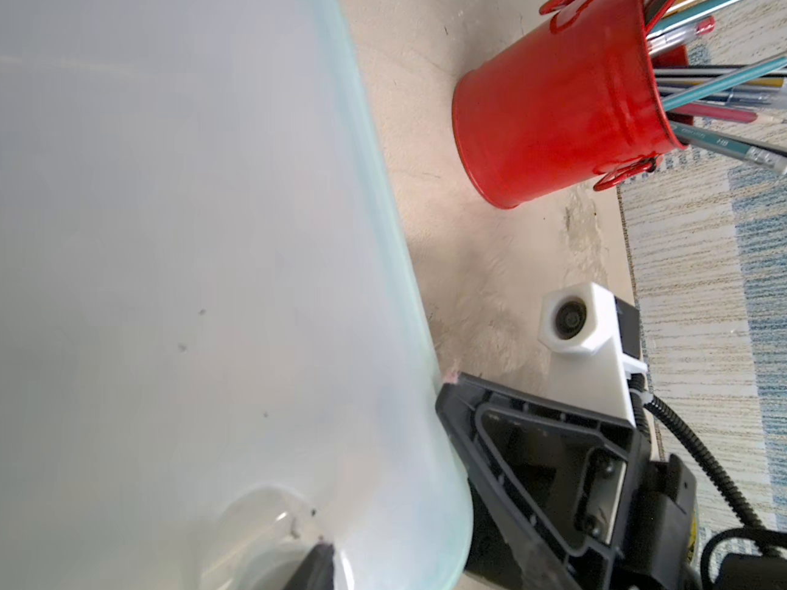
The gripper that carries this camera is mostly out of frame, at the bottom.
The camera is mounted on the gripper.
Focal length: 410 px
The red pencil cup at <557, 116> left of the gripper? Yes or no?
no
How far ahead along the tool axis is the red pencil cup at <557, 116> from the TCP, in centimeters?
Roughly 18.6 cm ahead of the tips.
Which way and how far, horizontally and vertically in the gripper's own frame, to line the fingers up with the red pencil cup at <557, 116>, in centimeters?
Shift 6.9 cm right and 8.5 cm up.
